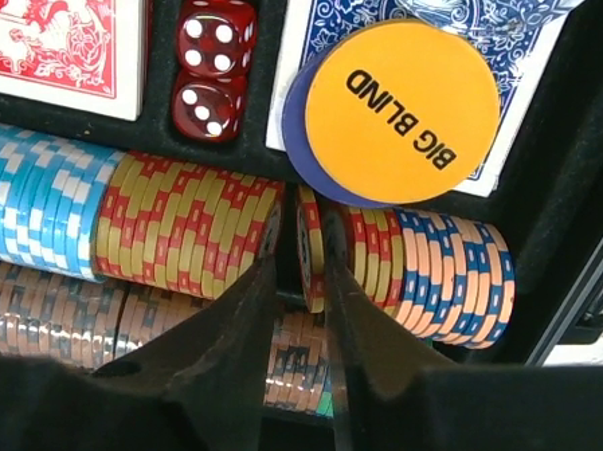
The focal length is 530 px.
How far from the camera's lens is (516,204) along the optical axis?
0.463 feet

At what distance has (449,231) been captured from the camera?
5.86 inches

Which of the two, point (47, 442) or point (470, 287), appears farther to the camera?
point (470, 287)

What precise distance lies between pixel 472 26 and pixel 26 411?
4.61 inches

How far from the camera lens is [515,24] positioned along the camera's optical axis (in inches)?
4.61

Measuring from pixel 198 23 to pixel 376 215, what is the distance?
70mm

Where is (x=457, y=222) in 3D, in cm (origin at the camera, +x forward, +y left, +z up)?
(15.1, -4.5, 0.1)

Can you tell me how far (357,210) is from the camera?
14.9cm

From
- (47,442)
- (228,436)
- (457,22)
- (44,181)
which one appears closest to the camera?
(47,442)

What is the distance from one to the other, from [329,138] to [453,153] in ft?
0.10

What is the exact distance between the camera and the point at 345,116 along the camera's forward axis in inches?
5.10

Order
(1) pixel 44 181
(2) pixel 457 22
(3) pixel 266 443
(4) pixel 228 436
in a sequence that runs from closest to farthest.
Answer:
(4) pixel 228 436 → (2) pixel 457 22 → (1) pixel 44 181 → (3) pixel 266 443

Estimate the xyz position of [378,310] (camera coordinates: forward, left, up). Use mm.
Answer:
(103, -15, -17)

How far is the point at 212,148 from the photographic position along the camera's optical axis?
0.15 m

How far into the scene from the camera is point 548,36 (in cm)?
12.1

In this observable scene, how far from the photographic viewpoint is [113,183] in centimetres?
14.4

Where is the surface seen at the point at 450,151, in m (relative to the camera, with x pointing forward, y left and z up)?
(0.131, -0.038, 0.019)

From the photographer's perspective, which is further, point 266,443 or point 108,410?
point 266,443

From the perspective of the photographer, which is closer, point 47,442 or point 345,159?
point 47,442

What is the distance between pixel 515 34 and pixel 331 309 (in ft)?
0.26

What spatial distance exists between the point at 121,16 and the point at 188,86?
23 millimetres

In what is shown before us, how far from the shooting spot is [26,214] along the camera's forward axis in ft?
0.47

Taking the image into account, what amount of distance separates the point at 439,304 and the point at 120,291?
101 millimetres
